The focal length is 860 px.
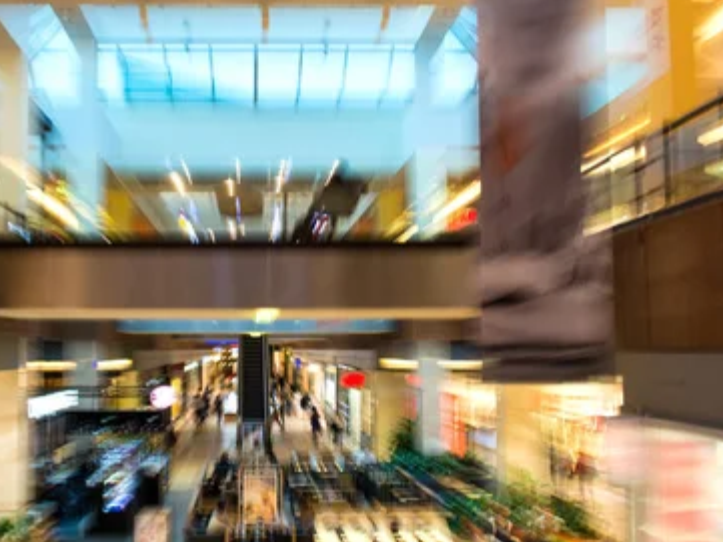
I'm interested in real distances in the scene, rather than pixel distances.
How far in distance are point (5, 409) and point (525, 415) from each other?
845cm

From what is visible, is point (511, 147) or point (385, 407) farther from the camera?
point (385, 407)

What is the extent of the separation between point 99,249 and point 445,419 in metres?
11.1

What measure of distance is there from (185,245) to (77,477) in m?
7.26

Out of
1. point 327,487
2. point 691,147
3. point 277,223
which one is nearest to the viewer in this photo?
point 691,147

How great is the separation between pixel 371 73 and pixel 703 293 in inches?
290

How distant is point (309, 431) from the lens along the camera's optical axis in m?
34.5

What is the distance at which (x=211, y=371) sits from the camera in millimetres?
56133

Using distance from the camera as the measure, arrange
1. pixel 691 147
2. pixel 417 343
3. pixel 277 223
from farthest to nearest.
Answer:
1. pixel 417 343
2. pixel 277 223
3. pixel 691 147

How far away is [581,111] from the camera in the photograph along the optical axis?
227 inches

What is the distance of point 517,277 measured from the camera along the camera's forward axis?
225 inches

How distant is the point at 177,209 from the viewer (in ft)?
31.6

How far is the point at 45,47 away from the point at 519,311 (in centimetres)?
979

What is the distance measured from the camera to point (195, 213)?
9735mm

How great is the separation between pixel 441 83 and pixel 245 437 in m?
17.8

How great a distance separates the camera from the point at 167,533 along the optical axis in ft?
38.8

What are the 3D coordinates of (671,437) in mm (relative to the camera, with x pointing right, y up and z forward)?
(2412, -1296, 6964)

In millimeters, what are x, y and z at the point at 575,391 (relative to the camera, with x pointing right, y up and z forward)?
(3033, -1708, 12576)

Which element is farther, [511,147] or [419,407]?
[419,407]

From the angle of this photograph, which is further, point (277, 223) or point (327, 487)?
point (327, 487)

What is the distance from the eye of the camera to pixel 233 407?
138 ft

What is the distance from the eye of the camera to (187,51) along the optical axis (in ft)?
41.6

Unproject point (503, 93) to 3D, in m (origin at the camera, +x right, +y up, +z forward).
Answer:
(0.95, 1.20, 5.84)
